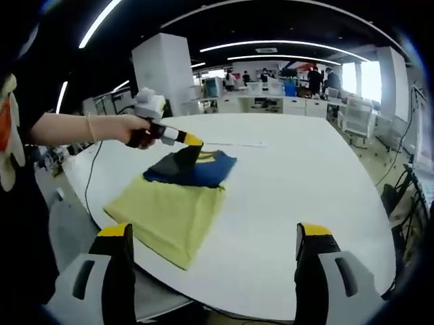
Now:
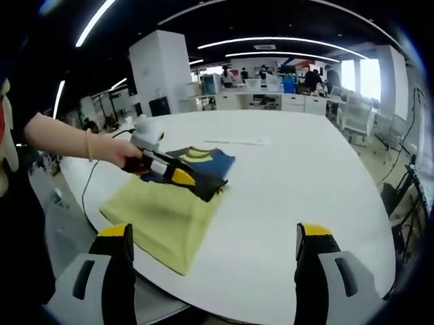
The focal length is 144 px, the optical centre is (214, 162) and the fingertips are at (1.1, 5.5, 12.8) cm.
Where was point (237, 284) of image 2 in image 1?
[238, 280]
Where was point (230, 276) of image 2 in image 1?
[232, 272]
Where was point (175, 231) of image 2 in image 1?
[178, 228]
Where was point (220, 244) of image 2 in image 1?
[222, 241]
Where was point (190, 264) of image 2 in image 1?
[192, 259]
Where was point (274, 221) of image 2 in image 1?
[274, 221]
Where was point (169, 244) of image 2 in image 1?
[172, 240]
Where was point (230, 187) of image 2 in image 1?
[232, 188]
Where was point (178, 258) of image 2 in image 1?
[181, 254]
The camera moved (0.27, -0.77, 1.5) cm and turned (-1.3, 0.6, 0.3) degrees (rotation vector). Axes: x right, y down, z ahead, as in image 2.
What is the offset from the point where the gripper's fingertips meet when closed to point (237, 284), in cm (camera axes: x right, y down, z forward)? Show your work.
In image 1: (238, 280)
Lens distortion: too large to triangulate
Estimated depth ≈ 17.6 cm
Right of the camera ≈ 3.9 cm
Down from the camera ≈ 20.8 cm
Offset = (right, down, depth) − fingertips = (3.9, 20.8, 17.6) − (1.1, 5.5, 12.8) = (2.8, 15.3, 4.8) cm
If I closed now, would that point be between the fingertips? no
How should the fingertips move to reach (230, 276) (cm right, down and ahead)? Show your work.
In image 1: (232, 272)
Lens distortion: too large to triangulate
Estimated depth ≈ 19.1 cm
Right of the camera ≈ 2.9 cm
Down from the camera ≈ 19.9 cm
Offset = (right, down, depth) − fingertips = (2.9, 19.9, 19.1) − (1.1, 5.5, 12.8) = (1.8, 14.4, 6.3) cm
If I closed now, would that point be between the fingertips? no
